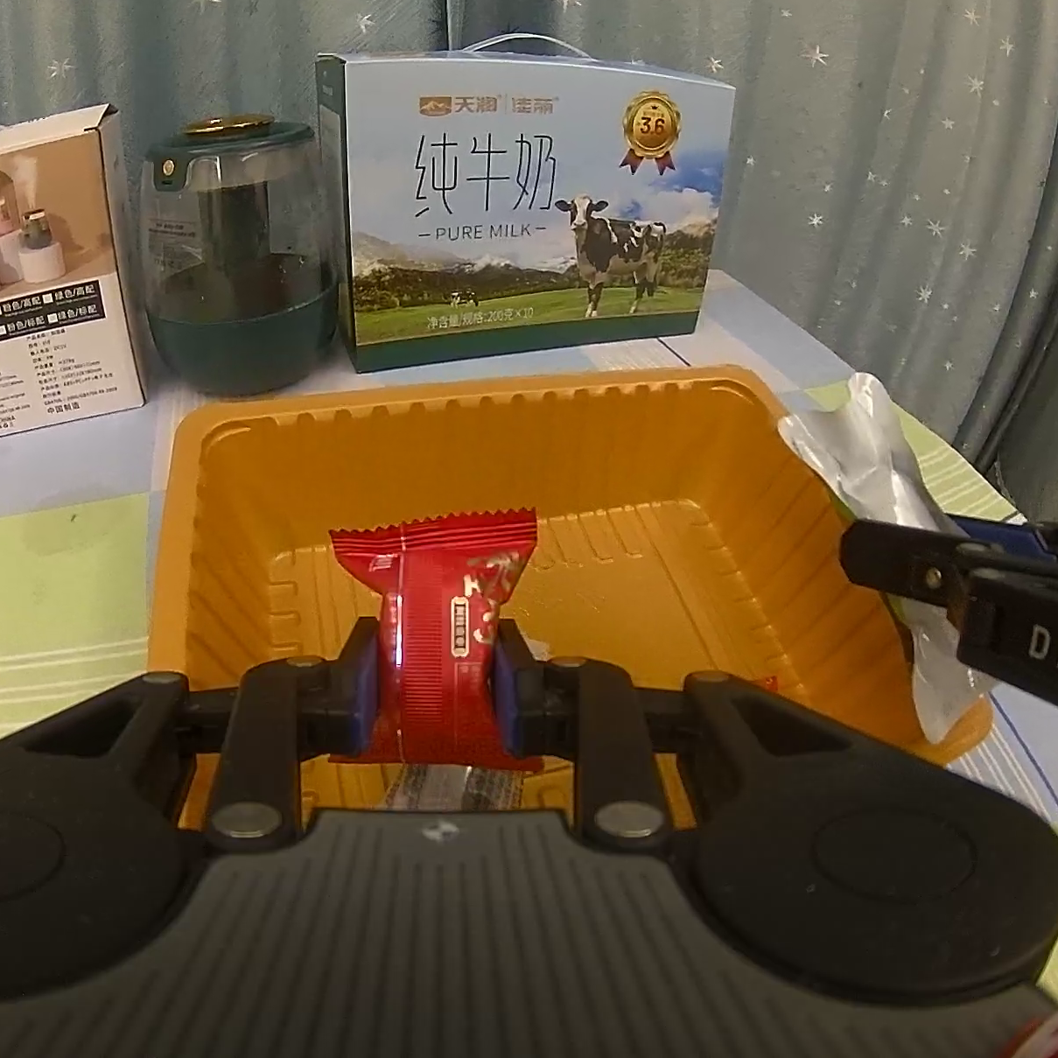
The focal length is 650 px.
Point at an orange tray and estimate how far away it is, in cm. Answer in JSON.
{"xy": [686, 538], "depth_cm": 30.6}
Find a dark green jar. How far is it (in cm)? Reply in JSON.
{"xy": [234, 226], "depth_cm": 34.2}
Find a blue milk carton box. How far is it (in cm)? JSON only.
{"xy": [516, 202], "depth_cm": 38.5}
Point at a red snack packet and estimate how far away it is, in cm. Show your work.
Position in the image: (444, 578)
Edges: (433, 519), (437, 764)
Apparent size = √((437 − 433)² + (764 − 519)²) = 245 px
True size ≈ 5.7 cm
Distance from the camera = focal length × true size / apparent size = 650 × 5.7 / 245 = 15.1 cm
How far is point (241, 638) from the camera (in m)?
0.226
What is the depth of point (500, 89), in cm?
33.7
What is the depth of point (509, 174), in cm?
37.3
